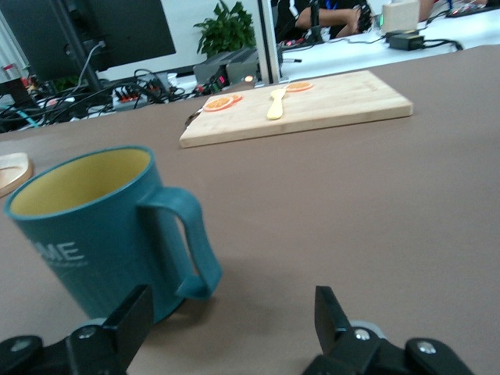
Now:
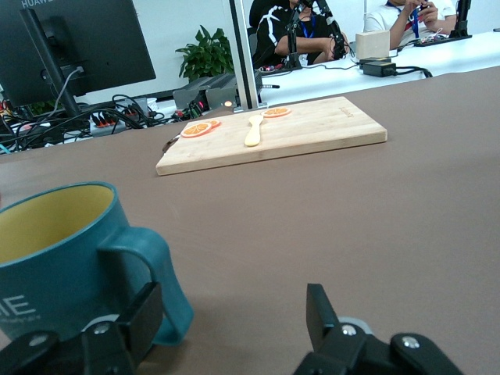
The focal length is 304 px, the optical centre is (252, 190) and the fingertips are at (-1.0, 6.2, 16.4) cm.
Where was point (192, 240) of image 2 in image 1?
[217, 208]
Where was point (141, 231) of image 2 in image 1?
[177, 191]
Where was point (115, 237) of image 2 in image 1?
[152, 195]
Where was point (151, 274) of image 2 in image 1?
[186, 232]
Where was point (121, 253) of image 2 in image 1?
[158, 210]
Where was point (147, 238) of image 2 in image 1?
[182, 197]
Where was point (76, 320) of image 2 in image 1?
[120, 268]
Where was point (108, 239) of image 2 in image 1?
[146, 196]
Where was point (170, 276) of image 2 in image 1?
[202, 235]
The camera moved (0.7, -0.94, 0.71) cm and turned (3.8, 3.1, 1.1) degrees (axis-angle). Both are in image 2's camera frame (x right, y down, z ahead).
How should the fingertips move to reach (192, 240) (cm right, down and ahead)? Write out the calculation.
Same point in image 1: (217, 208)
Lens distortion: small
With the camera's turn undone = (217, 208) rotated by (-3.8, -3.1, -1.1) degrees = (200, 229)
Parallax in y = 229 − 240 = -11 px
Pixels from centre = 229 − 190 = 39 px
Depth = (focal length × move down − pixels from centre × move ahead) / parallax = (304 × (-0.94) − 39 × 0.71) / (-11) = (-285.76 − 27.69) / (-11) = -313.45 / (-11) = 28.5 cm
Right of the camera = (x − centre x) × depth / focal length = (192 − 252) × 28.5 / 304 = -5.6 cm
Down from the camera = (y − centre y) × depth / focal length = (240 − 190) × 28.5 / 304 = 4.7 cm
Offset = (right, down, depth) − fingertips = (-5.6, 4.7, 28.5) − (-1.0, 6.2, 16.4) = (-4.6, -1.5, 12.1) cm
If I closed now, would that point be between the fingertips? no
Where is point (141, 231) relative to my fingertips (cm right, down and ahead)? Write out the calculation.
Same point in image 1: (177, 191)
Lens distortion: small
With the camera's turn undone = (177, 191) rotated by (-3.8, -3.1, -1.1) degrees = (159, 213)
Parallax in x = 159 − 141 = 18 px
Pixels from centre = 159 − 252 = -93 px
Depth = (focal length × move right − pixels from centre × move ahead) / parallax = (304 × 0.7 − (-93) × 0.71) / 18 = (212.8 − (-66.03)) / 18 = 278.83 / 18 = 15.5 cm
Right of the camera = (x − centre x) × depth / focal length = (141 − 252) × 15.5 / 304 = -5.7 cm
Down from the camera = (y − centre y) × depth / focal length = (231 − 190) × 15.5 / 304 = 2.1 cm
Offset = (right, down, depth) − fingertips = (-5.7, 2.1, 15.5) − (-1.0, 6.2, 16.4) = (-4.7, -4.1, -0.9) cm
If I closed now, would that point be between the fingertips? no
